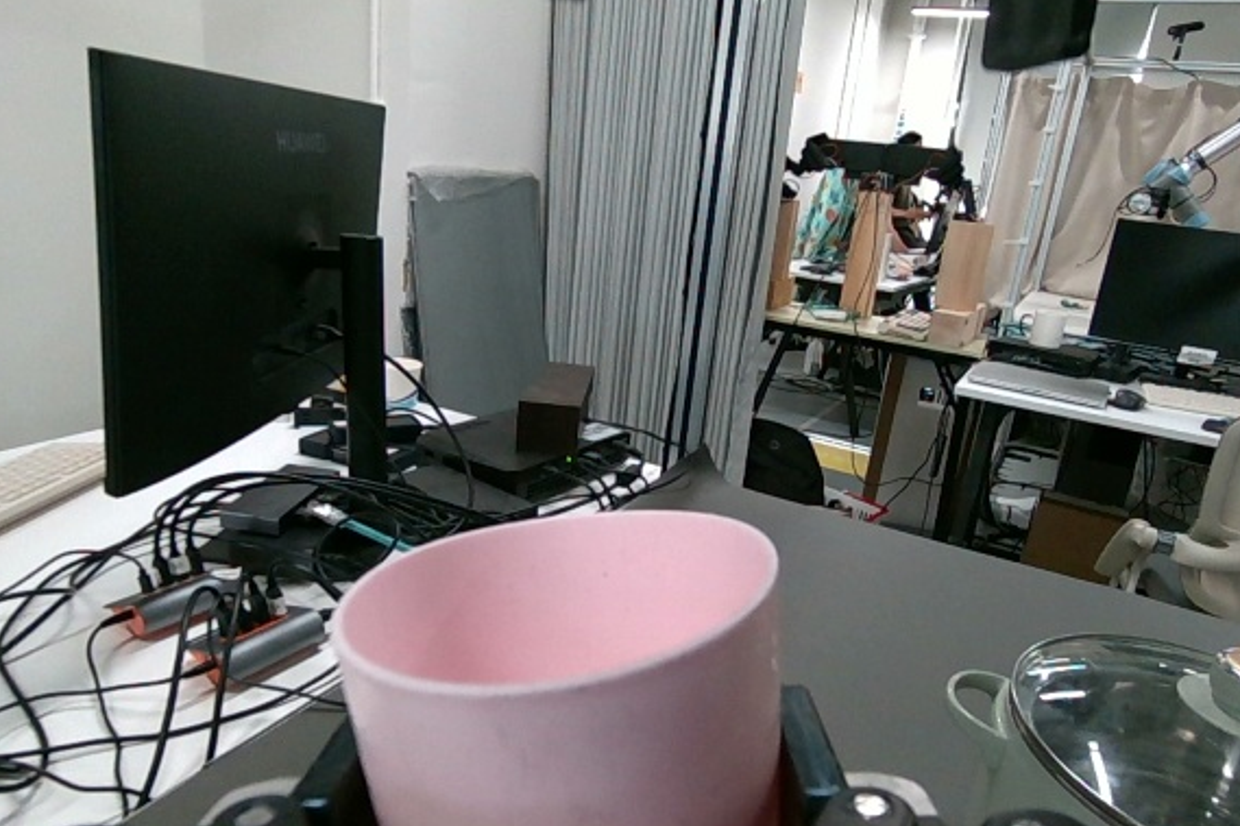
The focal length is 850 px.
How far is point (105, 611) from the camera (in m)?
0.748
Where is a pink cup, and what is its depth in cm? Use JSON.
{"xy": [565, 687], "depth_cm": 10.3}
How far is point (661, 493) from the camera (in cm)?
111.9
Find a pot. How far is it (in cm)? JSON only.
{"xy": [1190, 757], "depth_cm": 44.5}
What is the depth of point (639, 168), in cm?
236.5
